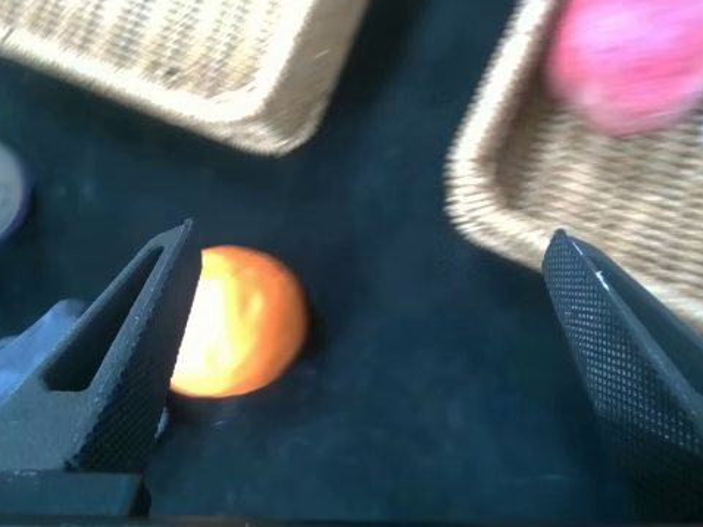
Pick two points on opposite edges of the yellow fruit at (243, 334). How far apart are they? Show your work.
True size: about 6.6 cm
Edges: (229, 394), (263, 253)
Size in pixels = sqrt((263 - 229)^2 + (394 - 253)^2) = 145 px
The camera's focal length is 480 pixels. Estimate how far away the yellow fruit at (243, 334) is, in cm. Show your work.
Distance = focal length * true size / size in pixels = 480 * 6.6 / 145 = 21.8 cm
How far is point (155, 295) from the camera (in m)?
0.10
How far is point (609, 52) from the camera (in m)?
0.17
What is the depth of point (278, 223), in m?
0.26
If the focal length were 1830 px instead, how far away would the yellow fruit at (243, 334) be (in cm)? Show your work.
Distance = focal length * true size / size in pixels = 1830 * 6.6 / 145 = 83.3 cm
